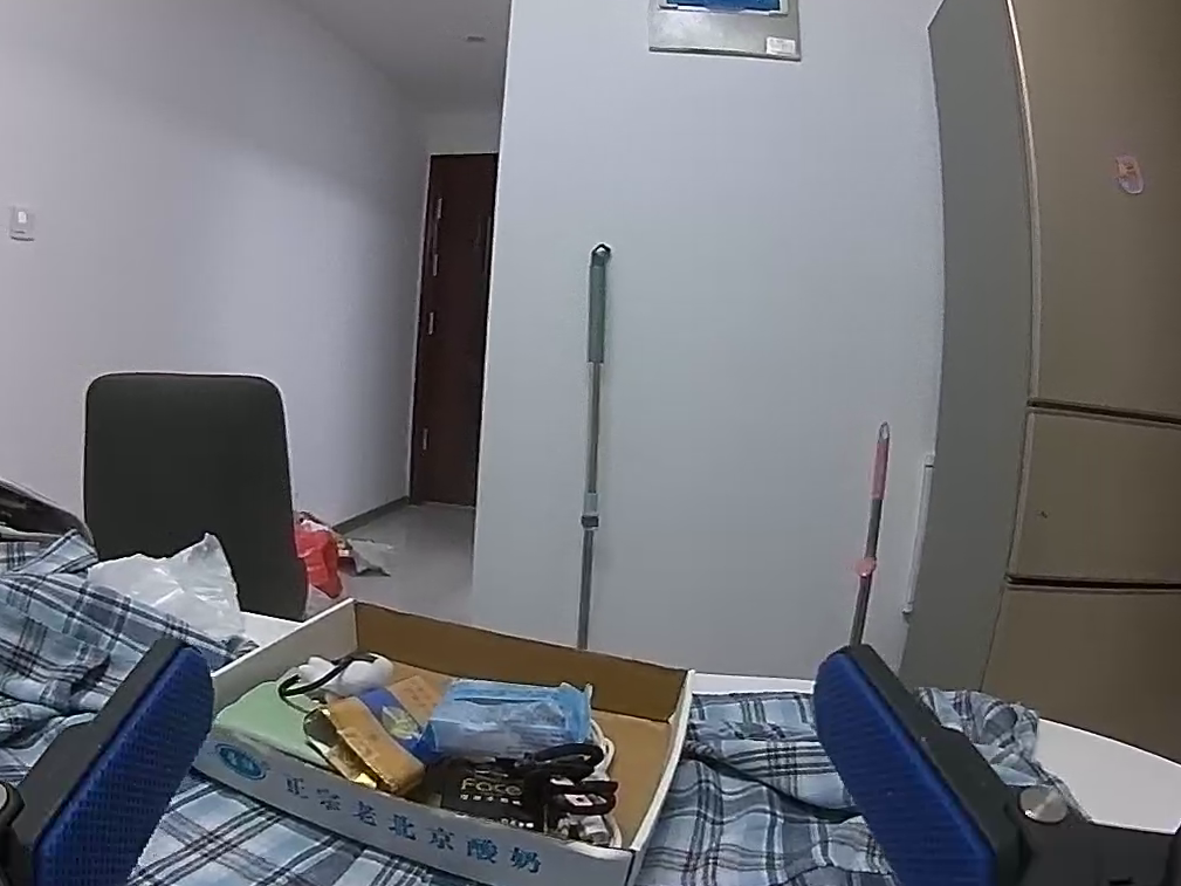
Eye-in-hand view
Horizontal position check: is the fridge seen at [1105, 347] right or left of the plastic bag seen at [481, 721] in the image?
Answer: right
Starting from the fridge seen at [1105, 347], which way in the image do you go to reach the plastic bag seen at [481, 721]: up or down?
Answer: down
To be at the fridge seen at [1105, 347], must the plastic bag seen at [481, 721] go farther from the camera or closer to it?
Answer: farther
